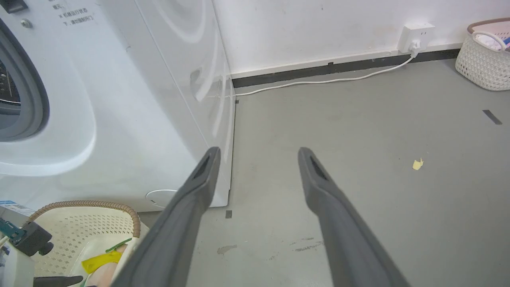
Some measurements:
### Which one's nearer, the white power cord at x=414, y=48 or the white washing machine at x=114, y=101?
The white washing machine.

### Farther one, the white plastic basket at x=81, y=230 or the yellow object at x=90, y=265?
The white plastic basket.

